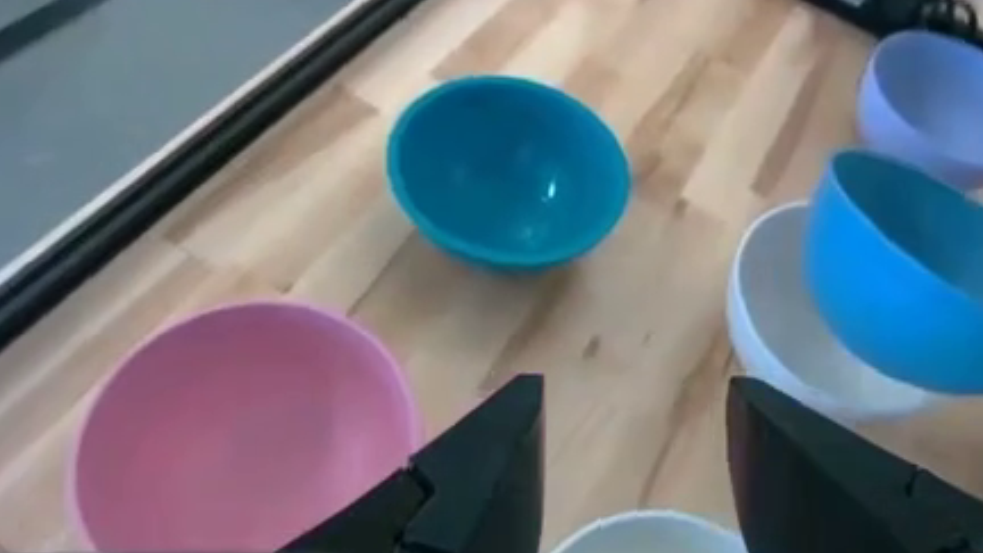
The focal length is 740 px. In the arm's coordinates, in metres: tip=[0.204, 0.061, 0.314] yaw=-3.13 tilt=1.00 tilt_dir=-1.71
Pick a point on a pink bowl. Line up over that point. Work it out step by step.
Pink bowl: at (237, 428)
Spot straight below the gripper: below the picture
Error right in the picture ≈ -0.130 m
Error up in the picture ≈ 0.126 m
Picture right, in the arm's axes = (cos(yaw), sin(yaw)) = (cos(-3.13), sin(-3.13)) = (-1.000, -0.012)
Picture up, in the arm's axes = (-sin(yaw), cos(yaw)) = (0.012, -1.000)
Move = error right · picture right + error up · picture up = -0.130 · (-1.000, -0.012) + 0.126 · (0.012, -1.000) = (0.132, -0.124) m
Goal = tip + move = (0.204, 0.061) + (0.132, -0.124) = (0.336, -0.063) m
Distance to move = √(0.132² + (-0.124)²) = 0.181 m
Lined up before moving (within 0.02 m)? 0.181 ≥ 0.02, so no
